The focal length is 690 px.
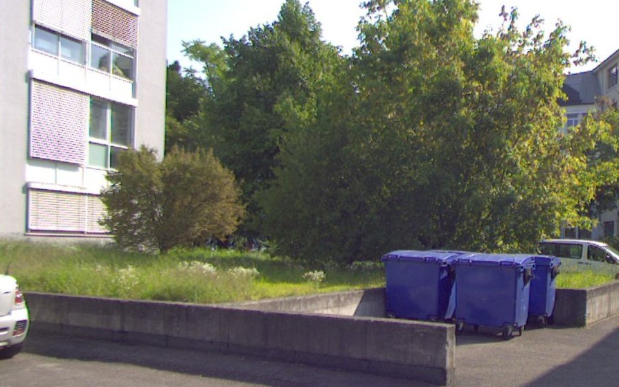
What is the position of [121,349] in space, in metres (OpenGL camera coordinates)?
(-2.18, -1.78, -8.33)

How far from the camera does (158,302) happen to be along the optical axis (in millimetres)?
8638

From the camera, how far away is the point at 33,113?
21363 millimetres

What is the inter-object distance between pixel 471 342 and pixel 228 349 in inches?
157

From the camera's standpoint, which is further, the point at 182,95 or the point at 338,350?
the point at 182,95

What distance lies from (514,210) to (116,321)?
12.4 m

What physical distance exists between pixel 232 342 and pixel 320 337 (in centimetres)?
117

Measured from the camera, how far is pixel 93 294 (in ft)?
30.6

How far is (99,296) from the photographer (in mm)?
9258

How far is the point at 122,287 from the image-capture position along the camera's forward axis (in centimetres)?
956

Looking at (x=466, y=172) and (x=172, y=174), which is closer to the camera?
(x=466, y=172)

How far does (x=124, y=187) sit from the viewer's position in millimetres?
19666

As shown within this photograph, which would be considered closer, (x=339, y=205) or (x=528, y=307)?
(x=528, y=307)

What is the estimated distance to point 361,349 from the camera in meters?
7.07

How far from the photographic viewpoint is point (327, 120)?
17.5 metres

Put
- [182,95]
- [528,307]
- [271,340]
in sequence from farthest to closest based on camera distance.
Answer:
[182,95] → [528,307] → [271,340]

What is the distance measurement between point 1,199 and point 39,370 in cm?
1399

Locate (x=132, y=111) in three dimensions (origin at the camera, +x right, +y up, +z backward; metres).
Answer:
(-6.05, 2.69, -25.23)

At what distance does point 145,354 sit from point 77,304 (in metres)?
1.82

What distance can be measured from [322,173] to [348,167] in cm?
96

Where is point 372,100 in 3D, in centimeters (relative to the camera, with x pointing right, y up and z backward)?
(161, 222, -1719)

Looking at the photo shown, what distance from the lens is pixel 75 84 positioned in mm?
22724

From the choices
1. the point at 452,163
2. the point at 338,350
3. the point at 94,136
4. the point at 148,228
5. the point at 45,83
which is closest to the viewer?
the point at 338,350
